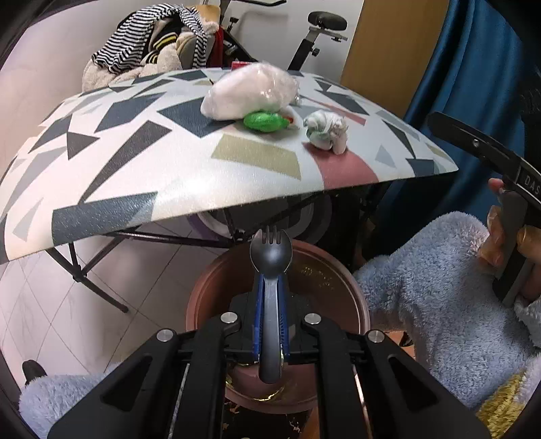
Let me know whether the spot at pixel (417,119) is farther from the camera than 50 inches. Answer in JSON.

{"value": false}

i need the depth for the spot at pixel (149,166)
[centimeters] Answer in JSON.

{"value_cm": 16.6}

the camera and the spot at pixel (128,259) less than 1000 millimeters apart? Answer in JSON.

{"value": true}

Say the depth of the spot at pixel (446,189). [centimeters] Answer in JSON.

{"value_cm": 37.3}

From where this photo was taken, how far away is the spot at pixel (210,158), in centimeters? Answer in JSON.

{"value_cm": 18.2}

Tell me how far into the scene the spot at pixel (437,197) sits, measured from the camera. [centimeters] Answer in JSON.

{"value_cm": 41.1}

